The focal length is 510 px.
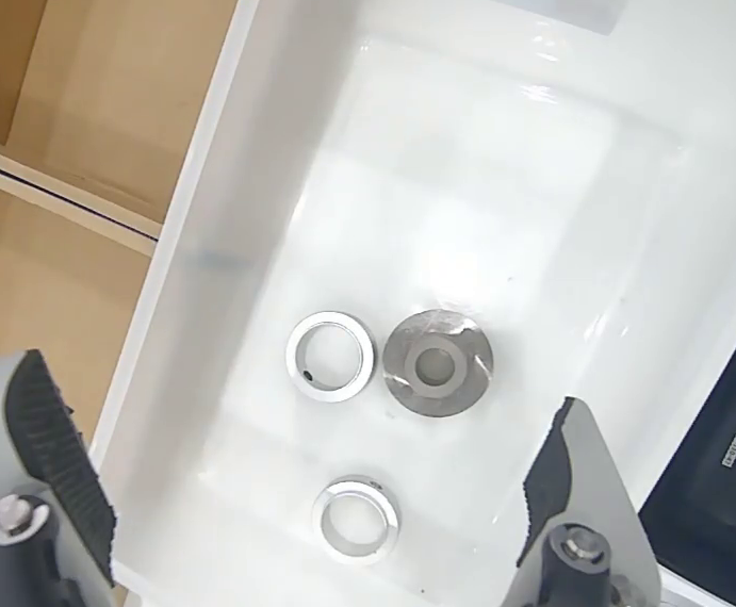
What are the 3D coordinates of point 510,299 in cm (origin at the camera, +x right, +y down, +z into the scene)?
(7.2, -0.1, 27.1)

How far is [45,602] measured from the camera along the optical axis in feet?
0.189

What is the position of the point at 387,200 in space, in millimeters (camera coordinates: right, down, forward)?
(10, -54, 282)

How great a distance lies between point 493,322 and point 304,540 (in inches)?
6.52

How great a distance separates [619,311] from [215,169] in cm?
19.9

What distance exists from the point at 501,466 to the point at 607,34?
19.7cm

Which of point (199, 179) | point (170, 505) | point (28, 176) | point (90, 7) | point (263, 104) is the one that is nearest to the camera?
point (199, 179)

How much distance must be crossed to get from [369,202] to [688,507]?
63.6 cm

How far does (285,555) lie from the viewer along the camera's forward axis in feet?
0.945

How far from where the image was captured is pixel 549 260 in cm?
26.9

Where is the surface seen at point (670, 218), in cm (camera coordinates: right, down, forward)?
(14.1, -3.9, 25.9)

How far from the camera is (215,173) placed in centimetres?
21.2

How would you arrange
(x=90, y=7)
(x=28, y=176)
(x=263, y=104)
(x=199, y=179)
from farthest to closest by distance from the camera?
(x=90, y=7) > (x=28, y=176) > (x=263, y=104) > (x=199, y=179)

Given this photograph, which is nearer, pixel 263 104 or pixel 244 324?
pixel 263 104

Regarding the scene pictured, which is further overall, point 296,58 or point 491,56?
point 491,56

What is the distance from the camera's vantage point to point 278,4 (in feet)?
0.696

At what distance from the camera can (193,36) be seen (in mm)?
306

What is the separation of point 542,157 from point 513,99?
1.25 inches

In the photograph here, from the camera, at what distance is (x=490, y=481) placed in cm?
27.0

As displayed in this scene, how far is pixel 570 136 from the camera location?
26.9 cm

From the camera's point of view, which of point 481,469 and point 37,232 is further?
point 37,232

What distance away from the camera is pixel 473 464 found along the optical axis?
272mm

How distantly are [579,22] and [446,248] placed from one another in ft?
0.351
